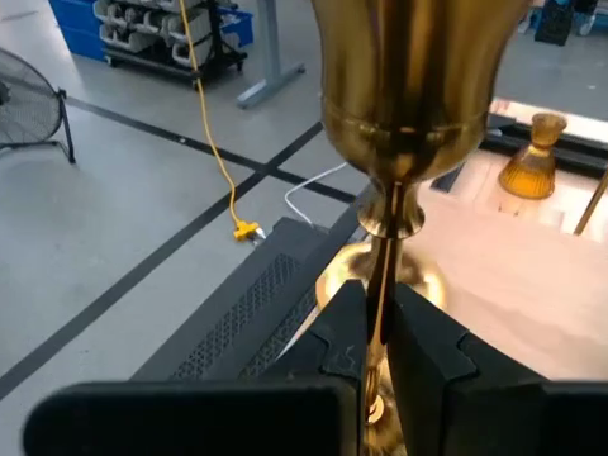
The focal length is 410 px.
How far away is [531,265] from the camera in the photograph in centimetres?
21.6

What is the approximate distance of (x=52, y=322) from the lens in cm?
143.2

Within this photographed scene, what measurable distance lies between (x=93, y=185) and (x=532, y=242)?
2.099 m

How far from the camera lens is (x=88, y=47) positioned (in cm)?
304.5

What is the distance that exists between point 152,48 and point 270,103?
89.0cm

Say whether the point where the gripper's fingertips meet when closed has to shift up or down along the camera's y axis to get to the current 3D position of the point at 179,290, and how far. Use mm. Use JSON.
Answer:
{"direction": "down", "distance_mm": 205}

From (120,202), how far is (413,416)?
201.3cm

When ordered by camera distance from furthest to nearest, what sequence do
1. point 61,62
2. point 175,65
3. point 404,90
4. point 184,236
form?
1. point 61,62
2. point 175,65
3. point 184,236
4. point 404,90

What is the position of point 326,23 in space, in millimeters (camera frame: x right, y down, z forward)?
(4, -31, 63)

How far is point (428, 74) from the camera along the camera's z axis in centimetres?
6.0

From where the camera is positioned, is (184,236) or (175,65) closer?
(184,236)

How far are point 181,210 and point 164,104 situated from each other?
1059mm

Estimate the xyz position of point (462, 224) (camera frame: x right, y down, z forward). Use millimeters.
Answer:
(97, -2, 242)

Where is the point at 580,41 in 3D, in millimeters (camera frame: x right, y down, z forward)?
(2422, -1639, 3376)

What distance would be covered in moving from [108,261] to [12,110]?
99.4cm

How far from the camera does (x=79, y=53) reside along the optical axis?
10.446 ft

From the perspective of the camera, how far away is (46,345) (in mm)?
1369

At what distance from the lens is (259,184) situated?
196.5 cm

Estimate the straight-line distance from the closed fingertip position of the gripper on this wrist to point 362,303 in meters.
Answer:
0.021

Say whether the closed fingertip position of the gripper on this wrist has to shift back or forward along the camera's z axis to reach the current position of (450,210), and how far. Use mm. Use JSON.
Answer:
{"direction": "forward", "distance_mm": 145}

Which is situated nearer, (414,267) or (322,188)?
(414,267)

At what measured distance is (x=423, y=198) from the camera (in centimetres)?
26.3

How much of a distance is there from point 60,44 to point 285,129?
7.259 ft

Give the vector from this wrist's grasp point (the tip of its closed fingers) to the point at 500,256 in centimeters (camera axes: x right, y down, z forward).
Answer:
(9.2, -0.4, 11.4)

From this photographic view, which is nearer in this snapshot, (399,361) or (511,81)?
(399,361)

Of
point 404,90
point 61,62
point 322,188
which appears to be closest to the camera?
point 404,90

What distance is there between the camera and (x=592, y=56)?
310.1 cm
